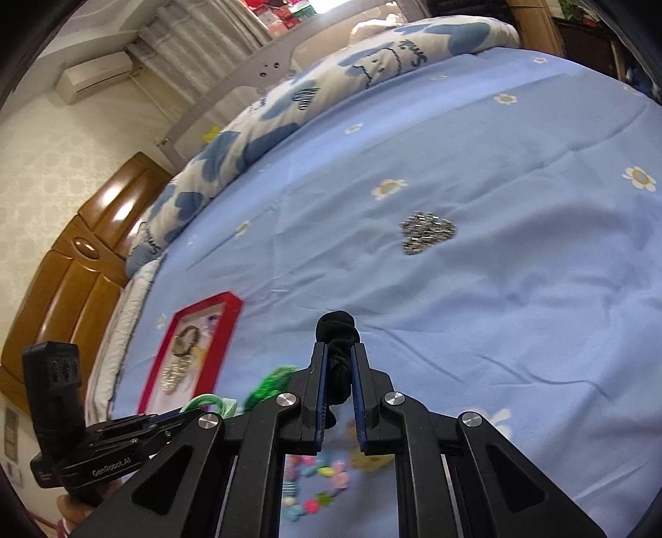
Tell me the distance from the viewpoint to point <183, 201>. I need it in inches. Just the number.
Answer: 32.8
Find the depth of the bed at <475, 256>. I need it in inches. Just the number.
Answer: 7.3
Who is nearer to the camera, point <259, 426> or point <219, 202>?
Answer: point <259, 426>
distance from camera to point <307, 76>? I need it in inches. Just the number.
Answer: 27.5
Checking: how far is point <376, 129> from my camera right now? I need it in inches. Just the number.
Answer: 17.4
